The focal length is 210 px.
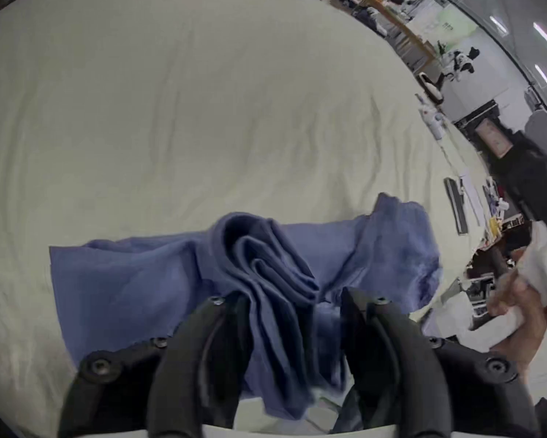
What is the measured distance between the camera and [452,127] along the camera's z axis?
4.535ft

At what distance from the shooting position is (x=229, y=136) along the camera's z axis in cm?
20.3

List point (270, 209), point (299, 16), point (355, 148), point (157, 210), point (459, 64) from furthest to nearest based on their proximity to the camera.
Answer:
point (459, 64), point (299, 16), point (355, 148), point (270, 209), point (157, 210)

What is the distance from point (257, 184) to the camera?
0.20 metres

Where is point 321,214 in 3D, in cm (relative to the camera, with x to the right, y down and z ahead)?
(5.3, -0.4, 22.6)

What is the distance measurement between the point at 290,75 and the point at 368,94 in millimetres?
214

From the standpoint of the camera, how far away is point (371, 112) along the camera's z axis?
1.136 feet

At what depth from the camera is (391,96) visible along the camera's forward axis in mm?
431

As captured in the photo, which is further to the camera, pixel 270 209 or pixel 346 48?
pixel 346 48

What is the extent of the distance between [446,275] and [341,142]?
1.149 feet

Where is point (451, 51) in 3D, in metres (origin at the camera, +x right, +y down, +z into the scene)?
(3.178, -3.001, 1.923)

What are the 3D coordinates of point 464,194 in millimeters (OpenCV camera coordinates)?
(608, -61, 474)

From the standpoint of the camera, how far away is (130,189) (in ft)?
0.49

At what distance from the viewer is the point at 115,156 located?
5.83 inches

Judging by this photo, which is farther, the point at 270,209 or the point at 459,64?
the point at 459,64

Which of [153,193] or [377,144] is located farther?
[377,144]

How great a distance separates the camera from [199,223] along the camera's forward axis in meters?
0.17

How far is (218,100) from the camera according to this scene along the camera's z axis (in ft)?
0.68

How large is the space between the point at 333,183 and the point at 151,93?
0.24m

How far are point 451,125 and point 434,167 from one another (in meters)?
1.79

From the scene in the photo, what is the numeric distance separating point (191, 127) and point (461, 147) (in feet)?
7.38

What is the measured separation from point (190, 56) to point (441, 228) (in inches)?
21.59

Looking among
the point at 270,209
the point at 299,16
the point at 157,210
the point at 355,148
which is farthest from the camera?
the point at 299,16
